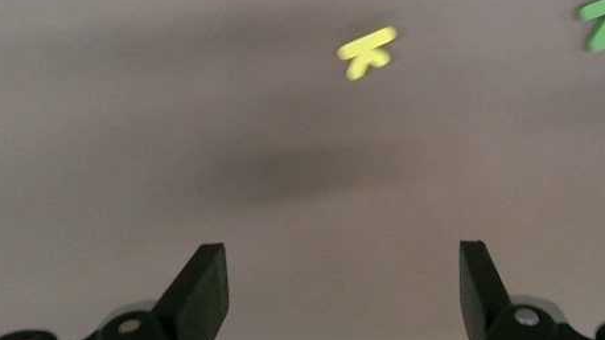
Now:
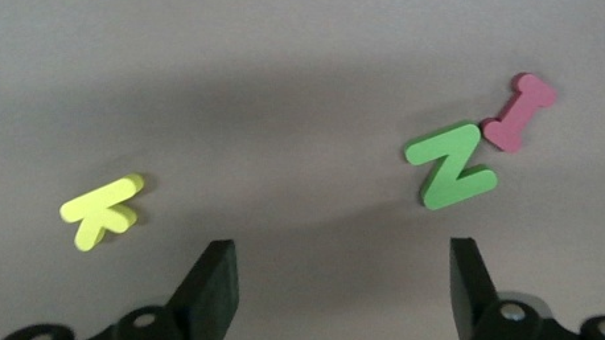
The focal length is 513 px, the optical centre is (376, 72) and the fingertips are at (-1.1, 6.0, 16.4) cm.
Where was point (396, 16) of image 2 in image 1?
out of view
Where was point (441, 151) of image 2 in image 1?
[604, 11]
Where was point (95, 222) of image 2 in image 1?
[365, 59]
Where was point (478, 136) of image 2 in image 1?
out of view
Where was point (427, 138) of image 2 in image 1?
[596, 1]
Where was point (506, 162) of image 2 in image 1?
out of view
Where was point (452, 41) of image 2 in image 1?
out of view
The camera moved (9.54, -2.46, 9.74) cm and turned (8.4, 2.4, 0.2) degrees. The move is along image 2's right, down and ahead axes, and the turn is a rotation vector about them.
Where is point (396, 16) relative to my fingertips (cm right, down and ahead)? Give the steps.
In image 1: out of view, so can't triangulate
Estimated depth: about 20.9 cm
Right of the camera = (x - centre x) * depth / focal length = (396 - 376) * 20.9 / 513 = 0.8 cm
Down from the camera = (y - centre y) * depth / focal length = (16 - 72) * 20.9 / 513 = -2.3 cm
From the fingertips = (right, down, depth) - fingertips = (0.8, -2.3, 20.9) - (-1.1, 6.0, 16.4) = (1.9, -8.3, 4.5) cm
Would the fingertips close on that exact spot? no
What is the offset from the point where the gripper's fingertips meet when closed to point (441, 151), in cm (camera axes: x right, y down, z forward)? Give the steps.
In image 1: (604, 11)
Lens distortion: small
With the camera's turn undone = (604, 11) rotated by (-8.4, -2.4, -0.2) degrees = (577, 86)
Disparity in x = 577 - 441 = 136 px
Pixels from centre = 577 - 376 = 201 px
Depth = (focal length * move right - pixels from centre * move ahead) / disparity = (513 * 9.54 - 201 * 9.74) / 136 = (4894.02 - 1957.74) / 136 = 2936.28 / 136 = 21.6 cm
Right of the camera = (x - centre x) * depth / focal length = (441 - 376) * 21.6 / 513 = 2.7 cm
Down from the camera = (y - centre y) * depth / focal length = (151 - 72) * 21.6 / 513 = 3.3 cm
From the fingertips = (right, down, depth) - fingertips = (2.7, 3.3, 21.6) - (-1.1, 6.0, 16.4) = (3.8, -2.7, 5.2) cm
Would the fingertips close on that exact spot? no
